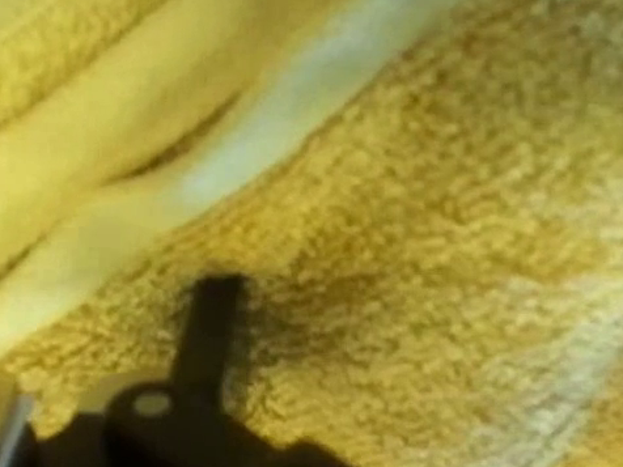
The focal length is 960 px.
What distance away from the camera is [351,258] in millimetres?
149

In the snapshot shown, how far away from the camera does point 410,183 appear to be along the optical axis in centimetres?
14.1

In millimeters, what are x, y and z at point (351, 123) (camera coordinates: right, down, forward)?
(6, -16, 136)

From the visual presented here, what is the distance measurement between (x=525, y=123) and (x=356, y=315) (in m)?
0.04

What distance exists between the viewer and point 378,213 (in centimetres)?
14.4

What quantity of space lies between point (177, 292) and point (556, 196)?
0.06 metres

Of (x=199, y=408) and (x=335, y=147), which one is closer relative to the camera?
(x=199, y=408)

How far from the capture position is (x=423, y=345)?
0.16 metres

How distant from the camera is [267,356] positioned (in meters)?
0.16

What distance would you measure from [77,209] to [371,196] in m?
0.04

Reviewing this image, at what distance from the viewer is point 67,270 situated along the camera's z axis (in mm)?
141

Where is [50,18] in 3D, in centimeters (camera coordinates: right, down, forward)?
(-3.4, -2.8, 12.8)

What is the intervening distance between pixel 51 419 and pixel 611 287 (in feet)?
0.30

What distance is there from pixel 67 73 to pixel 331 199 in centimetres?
4.1

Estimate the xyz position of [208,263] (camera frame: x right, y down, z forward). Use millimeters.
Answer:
(-16, 5, 148)

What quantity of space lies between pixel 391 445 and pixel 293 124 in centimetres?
6.4

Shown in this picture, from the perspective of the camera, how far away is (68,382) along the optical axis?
0.15 metres

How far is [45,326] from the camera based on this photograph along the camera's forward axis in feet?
0.48

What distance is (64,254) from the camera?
0.458 feet

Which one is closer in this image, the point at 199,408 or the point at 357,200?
the point at 199,408
